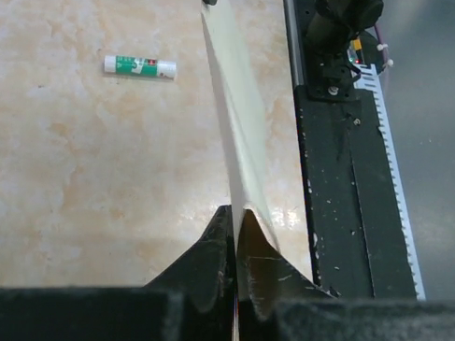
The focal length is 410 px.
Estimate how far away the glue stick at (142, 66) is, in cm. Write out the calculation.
Real size ≈ 8.5 cm
Edges: (103, 63), (177, 70)
Apparent size = √((177 − 103)² + (70 − 63)²) = 74 px
Depth = focal length × real size ÷ apparent size = 410 × 8.5 ÷ 74 = 47.1 cm
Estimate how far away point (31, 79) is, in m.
0.446
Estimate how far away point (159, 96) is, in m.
0.479
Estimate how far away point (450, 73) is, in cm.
62.7
